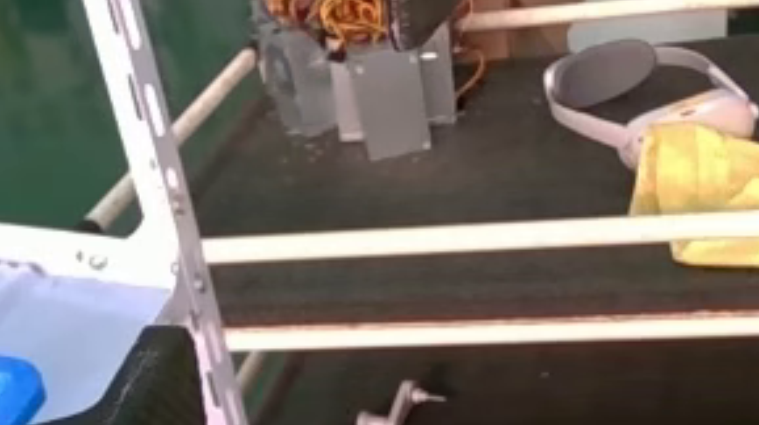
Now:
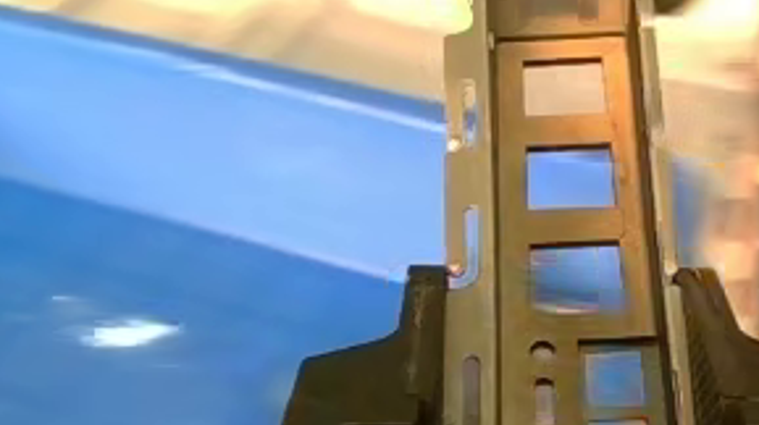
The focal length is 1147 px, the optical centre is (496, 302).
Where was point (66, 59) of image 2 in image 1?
out of view
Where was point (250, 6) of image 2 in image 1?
out of view
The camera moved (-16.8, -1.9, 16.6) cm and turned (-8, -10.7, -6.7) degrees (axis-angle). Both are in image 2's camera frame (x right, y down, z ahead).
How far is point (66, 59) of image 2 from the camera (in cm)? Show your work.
Match in image 1: out of view, so can't triangulate
Depth ~ 42.6 cm
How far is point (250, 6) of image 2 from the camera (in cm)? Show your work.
Match in image 1: out of view, so can't triangulate
Depth ~ 59.7 cm
